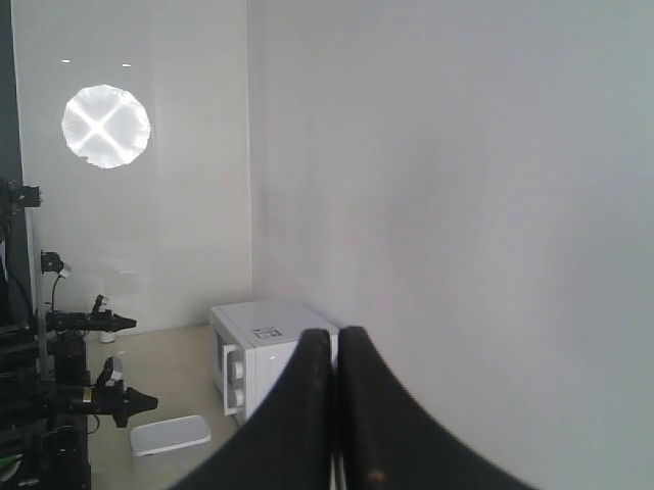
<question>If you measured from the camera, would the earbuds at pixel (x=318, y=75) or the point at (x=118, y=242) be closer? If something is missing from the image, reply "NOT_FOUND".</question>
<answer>NOT_FOUND</answer>
